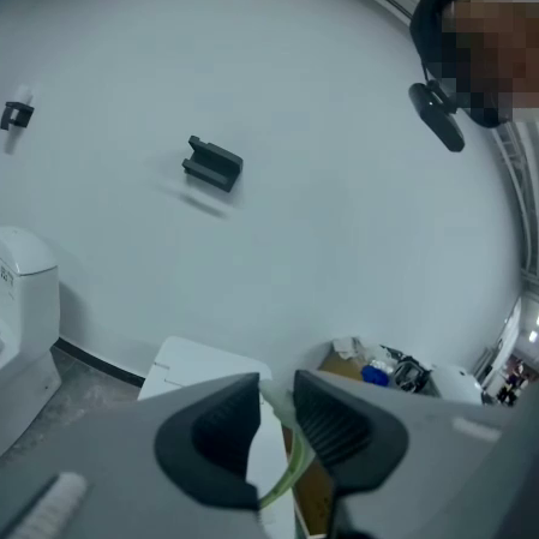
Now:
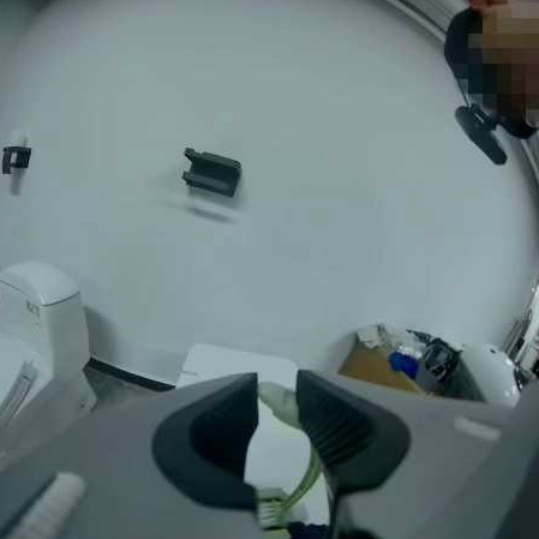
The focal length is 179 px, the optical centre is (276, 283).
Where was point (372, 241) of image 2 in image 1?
[358, 256]
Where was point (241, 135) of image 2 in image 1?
[248, 133]
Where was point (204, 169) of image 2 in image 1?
[205, 160]
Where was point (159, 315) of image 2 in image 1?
[135, 301]
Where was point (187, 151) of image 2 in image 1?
[192, 139]
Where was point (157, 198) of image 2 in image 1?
[153, 181]
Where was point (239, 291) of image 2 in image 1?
[221, 287]
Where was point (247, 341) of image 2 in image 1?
[223, 339]
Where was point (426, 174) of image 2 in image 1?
[418, 200]
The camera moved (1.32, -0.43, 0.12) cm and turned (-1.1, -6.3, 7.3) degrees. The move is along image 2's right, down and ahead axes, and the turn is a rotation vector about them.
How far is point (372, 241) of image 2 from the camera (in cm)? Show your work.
Same point in image 1: (358, 256)
Lens distortion: too large to triangulate
Estimated depth ≈ 68.3 cm
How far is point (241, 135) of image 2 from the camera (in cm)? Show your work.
Same point in image 1: (248, 133)
Lens distortion: too large to triangulate
Estimated depth ≈ 50.6 cm
